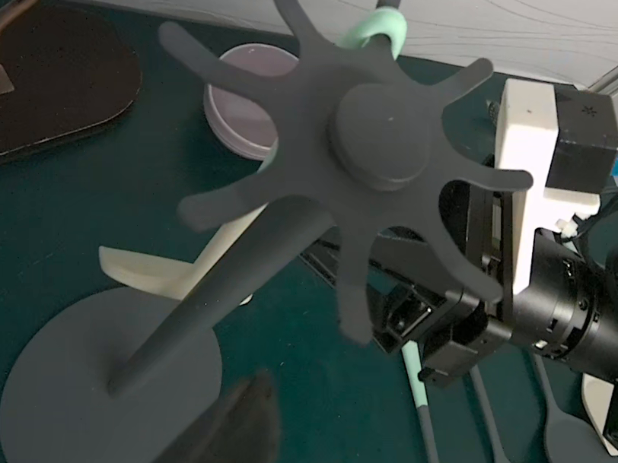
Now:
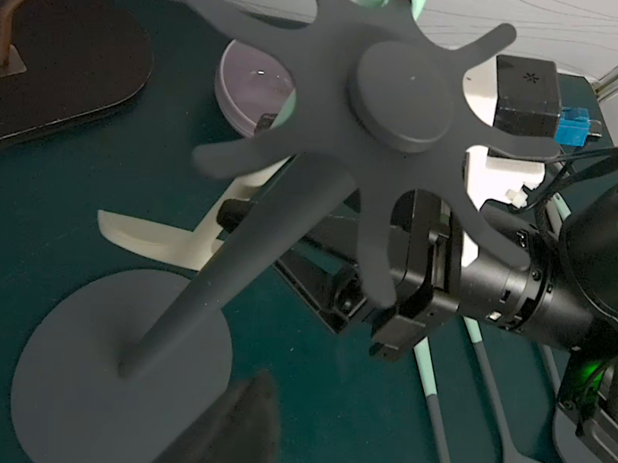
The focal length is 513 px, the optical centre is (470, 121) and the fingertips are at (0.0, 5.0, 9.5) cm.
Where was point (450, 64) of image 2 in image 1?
[428, 103]
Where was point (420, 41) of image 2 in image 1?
[398, 81]
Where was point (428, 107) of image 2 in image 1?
[405, 147]
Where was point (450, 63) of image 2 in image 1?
[429, 102]
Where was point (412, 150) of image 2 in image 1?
[389, 188]
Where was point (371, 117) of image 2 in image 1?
[349, 159]
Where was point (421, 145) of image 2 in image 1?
[397, 184]
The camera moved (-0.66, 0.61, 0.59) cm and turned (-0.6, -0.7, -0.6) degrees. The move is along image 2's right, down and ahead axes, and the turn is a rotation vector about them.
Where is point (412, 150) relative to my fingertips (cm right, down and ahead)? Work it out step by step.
In image 1: (389, 188)
Lens distortion: small, but non-square pixels can throw off triangulation
Depth by eye ≈ 14.3 cm
Right of the camera = (x - centre x) · depth / focal length = (412 - 470) · 14.3 / 513 = -1.6 cm
Down from the camera = (y - centre y) · depth / focal length = (150 - 121) · 14.3 / 513 = 0.8 cm
Offset = (right, down, depth) - fingertips = (-1.6, 0.8, 14.3) - (0.0, 5.0, 9.5) = (-1.6, -4.2, 4.8) cm
Between the fingers? no
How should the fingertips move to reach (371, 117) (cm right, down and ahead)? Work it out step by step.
In image 1: (349, 159)
Lens distortion: small, but non-square pixels can throw off triangulation
Depth by eye ≈ 13.8 cm
Right of the camera = (x - centre x) · depth / focal length = (371 - 470) · 13.8 / 513 = -2.7 cm
Down from the camera = (y - centre y) · depth / focal length = (117 - 121) · 13.8 / 513 = -0.1 cm
Offset = (right, down, depth) - fingertips = (-2.7, -0.1, 13.8) - (0.0, 5.0, 9.5) = (-2.7, -5.1, 4.3) cm
Between the fingers? no
